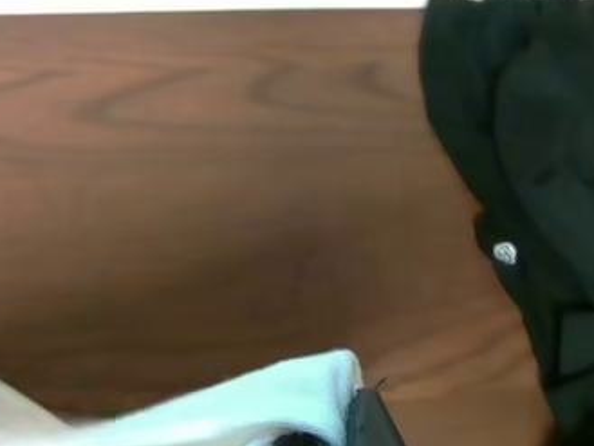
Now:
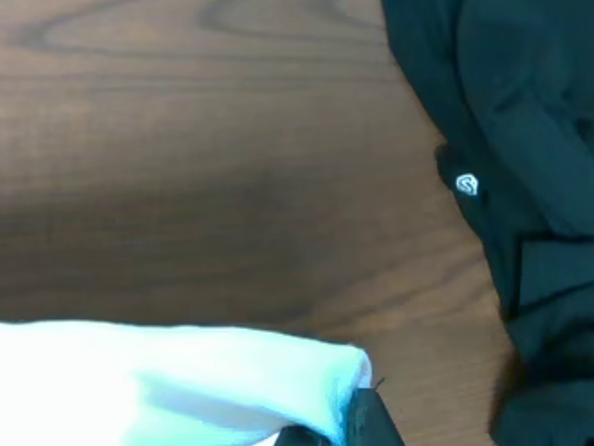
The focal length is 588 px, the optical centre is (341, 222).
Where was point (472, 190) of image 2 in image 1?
[510, 259]
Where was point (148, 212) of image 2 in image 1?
[197, 277]
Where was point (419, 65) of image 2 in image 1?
[457, 137]
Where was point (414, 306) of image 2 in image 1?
[453, 374]
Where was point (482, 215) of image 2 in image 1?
[521, 284]
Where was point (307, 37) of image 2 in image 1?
[349, 110]
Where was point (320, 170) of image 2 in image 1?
[361, 238]
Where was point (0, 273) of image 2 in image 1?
[57, 335]
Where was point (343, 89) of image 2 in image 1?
[384, 160]
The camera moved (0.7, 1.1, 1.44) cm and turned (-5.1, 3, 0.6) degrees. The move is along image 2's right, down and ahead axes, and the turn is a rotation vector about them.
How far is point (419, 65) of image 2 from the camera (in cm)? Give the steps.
In image 1: (457, 137)
Lens distortion: small
With the camera's turn undone = (457, 137) rotated by (5.1, -3, -0.6) degrees = (426, 83)
Shift in y = 83 - 65 = 18 px
Pixels from centre = 83 - 222 = -139 px
Depth = (focal length × move down - pixels from centre × move ahead) / shift = (588 × 1.1 - (-139) × 1.44) / 18 = (646.8 - (-200.16)) / 18 = 846.96 / 18 = 47.1 cm
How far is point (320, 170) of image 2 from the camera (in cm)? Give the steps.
In image 1: (361, 238)
Lens distortion: small
With the camera's turn undone = (361, 238) rotated by (5.1, -3, -0.6) degrees = (330, 186)
Shift in y = 186 - 170 = 16 px
Pixels from centre = 186 - 222 = -36 px
Depth = (focal length × move down - pixels from centre × move ahead) / shift = (588 × 1.1 - (-36) × 1.44) / 16 = (646.8 - (-51.84)) / 16 = 698.64 / 16 = 43.7 cm
